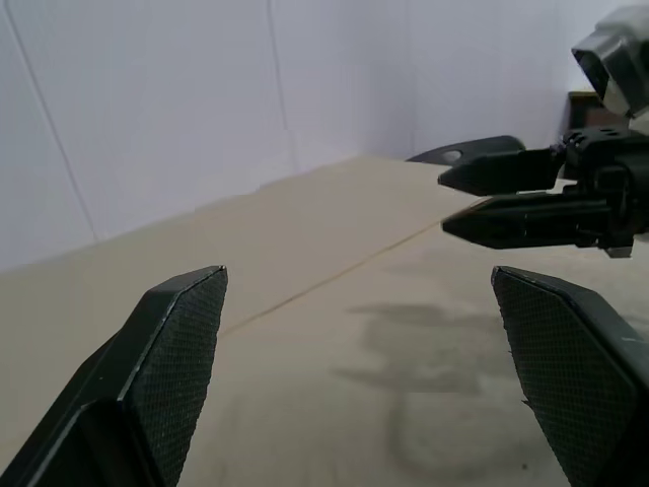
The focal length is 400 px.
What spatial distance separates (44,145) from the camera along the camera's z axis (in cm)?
57.5

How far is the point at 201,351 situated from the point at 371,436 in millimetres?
183

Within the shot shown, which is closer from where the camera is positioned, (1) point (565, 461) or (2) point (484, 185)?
(1) point (565, 461)

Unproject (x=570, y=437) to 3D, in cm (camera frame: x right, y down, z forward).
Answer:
(4.4, 3.5, 7.3)

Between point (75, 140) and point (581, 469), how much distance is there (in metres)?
0.71

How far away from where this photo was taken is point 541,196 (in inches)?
7.58

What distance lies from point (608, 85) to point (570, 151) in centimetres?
3.6

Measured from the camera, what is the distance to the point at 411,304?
13.91 inches

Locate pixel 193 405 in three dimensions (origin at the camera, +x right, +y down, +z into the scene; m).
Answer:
(-0.027, 0.032, 0.080)

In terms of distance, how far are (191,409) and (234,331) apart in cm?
27.5

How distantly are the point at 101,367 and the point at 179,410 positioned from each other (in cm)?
1.8

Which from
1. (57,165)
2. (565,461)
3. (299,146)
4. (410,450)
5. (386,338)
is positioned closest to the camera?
(565,461)

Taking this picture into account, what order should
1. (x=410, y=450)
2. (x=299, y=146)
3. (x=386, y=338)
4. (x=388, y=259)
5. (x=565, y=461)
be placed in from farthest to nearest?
(x=299, y=146) → (x=388, y=259) → (x=386, y=338) → (x=410, y=450) → (x=565, y=461)

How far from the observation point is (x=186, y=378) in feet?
0.25

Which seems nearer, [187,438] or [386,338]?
[187,438]

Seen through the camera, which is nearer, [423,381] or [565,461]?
[565,461]

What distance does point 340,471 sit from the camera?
21.7 cm

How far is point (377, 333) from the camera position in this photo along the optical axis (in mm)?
323

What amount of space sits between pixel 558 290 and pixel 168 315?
7.4cm

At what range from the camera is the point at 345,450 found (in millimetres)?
229

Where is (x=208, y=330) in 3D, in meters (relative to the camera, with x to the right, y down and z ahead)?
(-0.027, 0.019, 0.091)

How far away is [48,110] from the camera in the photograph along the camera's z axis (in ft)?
1.86

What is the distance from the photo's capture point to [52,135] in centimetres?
57.8
